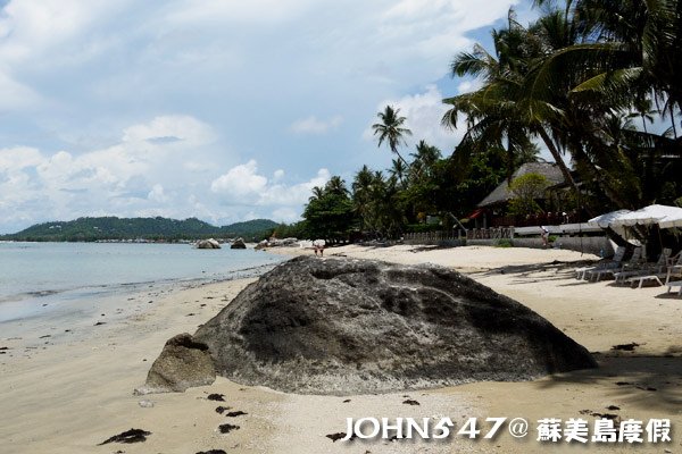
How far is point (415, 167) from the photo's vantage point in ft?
243

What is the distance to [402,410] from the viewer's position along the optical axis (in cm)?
534

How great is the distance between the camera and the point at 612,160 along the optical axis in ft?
67.9

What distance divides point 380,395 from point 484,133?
69.9 ft

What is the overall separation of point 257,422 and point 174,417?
33.7 inches

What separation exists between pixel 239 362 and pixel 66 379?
2765mm

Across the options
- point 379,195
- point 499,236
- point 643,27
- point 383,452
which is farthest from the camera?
point 379,195

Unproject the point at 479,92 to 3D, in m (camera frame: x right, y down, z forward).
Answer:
(6.07, -5.92, 24.73)

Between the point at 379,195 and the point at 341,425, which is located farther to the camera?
the point at 379,195

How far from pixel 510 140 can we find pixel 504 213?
2289 cm

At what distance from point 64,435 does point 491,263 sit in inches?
1004

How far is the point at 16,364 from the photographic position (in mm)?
9492

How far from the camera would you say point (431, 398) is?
223 inches

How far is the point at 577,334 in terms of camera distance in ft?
30.7

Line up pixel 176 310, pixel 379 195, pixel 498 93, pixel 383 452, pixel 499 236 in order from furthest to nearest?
pixel 379 195 > pixel 499 236 > pixel 498 93 > pixel 176 310 > pixel 383 452

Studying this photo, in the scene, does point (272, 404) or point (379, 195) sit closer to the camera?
point (272, 404)

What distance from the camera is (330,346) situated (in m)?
6.42

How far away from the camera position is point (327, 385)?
609cm

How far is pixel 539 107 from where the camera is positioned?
45.7ft

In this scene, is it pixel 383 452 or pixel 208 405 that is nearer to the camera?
pixel 383 452

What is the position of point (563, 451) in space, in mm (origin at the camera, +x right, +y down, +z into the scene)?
(1665, 1682, 4219)

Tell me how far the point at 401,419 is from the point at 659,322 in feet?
22.5

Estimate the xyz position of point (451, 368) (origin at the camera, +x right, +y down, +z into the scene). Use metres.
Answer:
(1.23, 1.58, 6.27)
